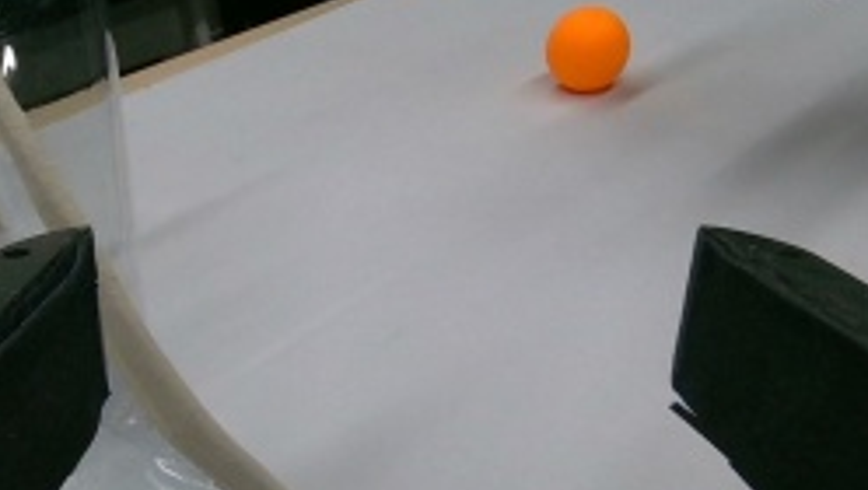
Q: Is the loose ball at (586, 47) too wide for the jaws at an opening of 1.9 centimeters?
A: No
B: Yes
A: B: Yes
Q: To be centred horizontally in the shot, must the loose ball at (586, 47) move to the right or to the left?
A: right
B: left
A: B: left
